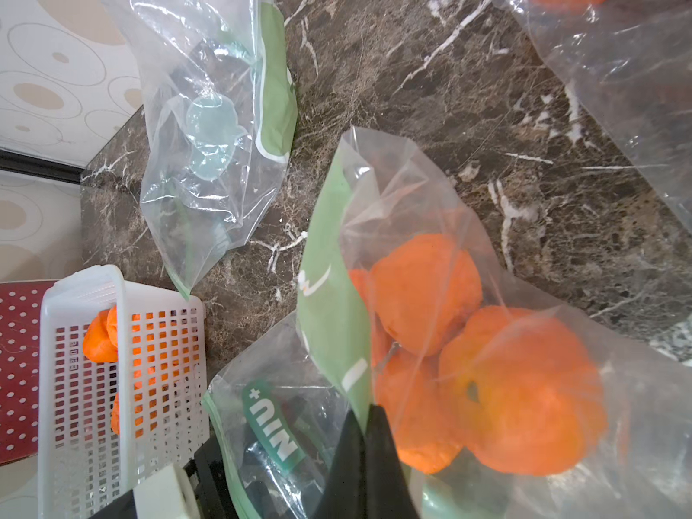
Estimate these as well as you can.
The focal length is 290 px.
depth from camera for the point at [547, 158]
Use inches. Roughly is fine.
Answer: 7 inches
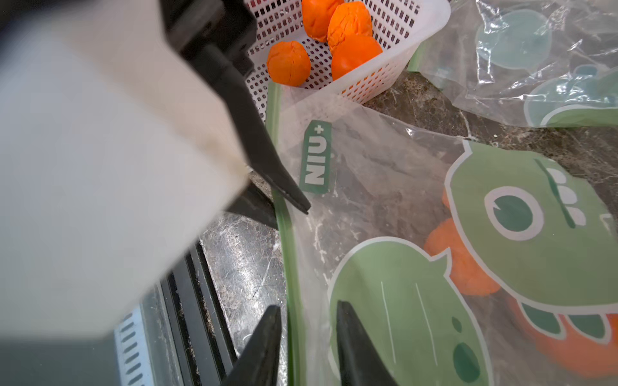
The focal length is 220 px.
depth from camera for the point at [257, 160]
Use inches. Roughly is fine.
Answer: 4 inches
